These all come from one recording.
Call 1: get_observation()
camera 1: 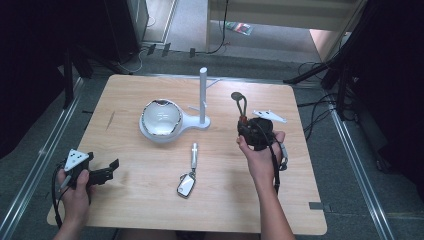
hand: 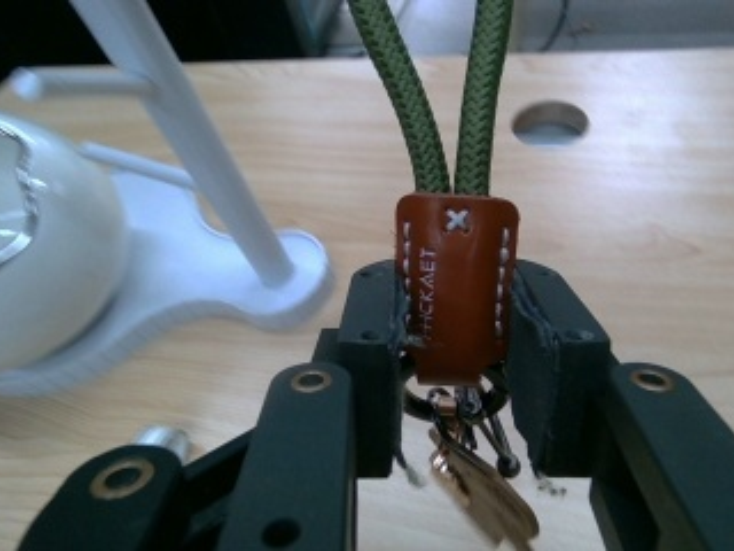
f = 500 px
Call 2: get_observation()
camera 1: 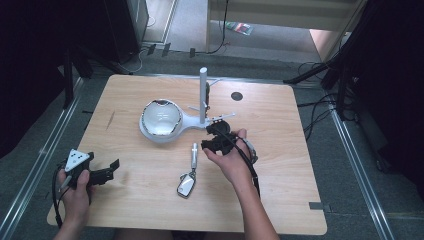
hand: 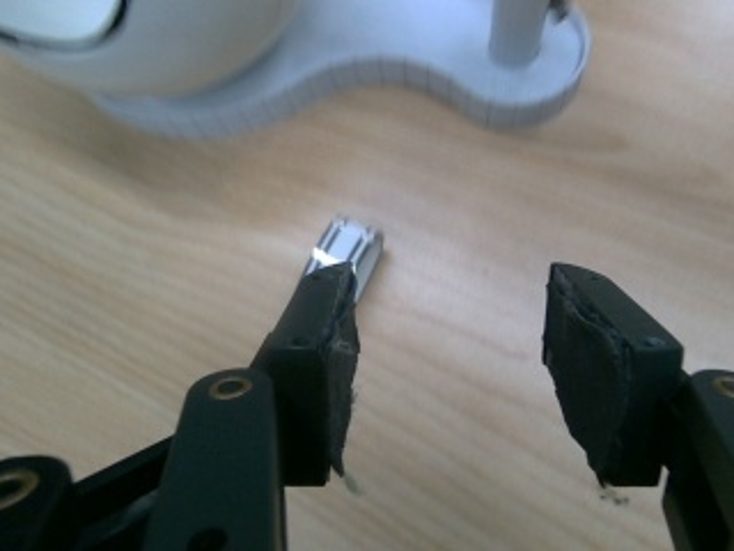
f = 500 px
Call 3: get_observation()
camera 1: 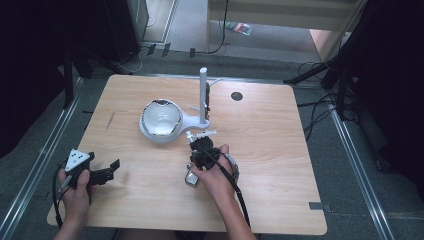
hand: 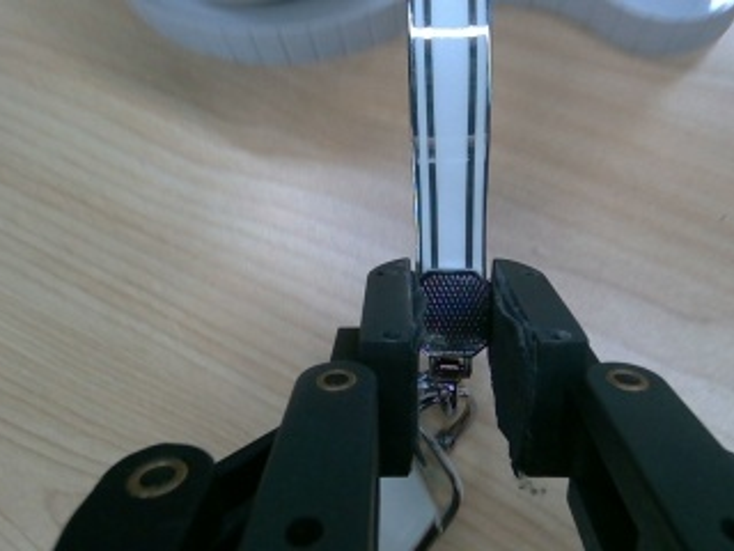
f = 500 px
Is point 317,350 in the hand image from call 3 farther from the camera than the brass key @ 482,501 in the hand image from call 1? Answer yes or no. Yes
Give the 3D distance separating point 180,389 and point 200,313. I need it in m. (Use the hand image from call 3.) 0.023
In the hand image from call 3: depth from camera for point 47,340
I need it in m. 0.164
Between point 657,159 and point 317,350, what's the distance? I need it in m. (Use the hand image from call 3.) 0.122
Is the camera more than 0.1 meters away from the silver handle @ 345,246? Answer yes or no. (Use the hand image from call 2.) Yes
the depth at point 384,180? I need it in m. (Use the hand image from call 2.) 0.201
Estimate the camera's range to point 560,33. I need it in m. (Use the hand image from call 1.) 1.464
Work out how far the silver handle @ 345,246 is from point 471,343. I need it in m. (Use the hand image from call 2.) 0.057
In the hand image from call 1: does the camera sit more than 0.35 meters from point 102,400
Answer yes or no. No
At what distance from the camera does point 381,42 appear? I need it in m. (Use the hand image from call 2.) 0.203
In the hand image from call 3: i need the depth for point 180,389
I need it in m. 0.153
